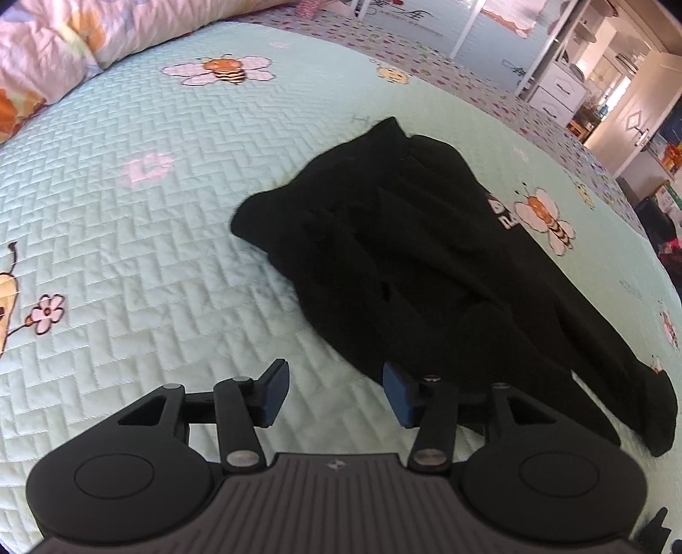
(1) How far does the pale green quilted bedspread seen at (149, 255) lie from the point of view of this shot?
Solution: 7.7 inches.
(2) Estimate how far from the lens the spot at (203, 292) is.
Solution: 7.7 inches.
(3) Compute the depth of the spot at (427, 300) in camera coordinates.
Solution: 8.3 inches.
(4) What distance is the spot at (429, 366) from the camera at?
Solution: 6.9 inches.
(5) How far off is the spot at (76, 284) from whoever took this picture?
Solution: 6.4 inches.
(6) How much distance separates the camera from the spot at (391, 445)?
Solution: 6.9 inches.
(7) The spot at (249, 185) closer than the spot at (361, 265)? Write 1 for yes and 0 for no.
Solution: 0
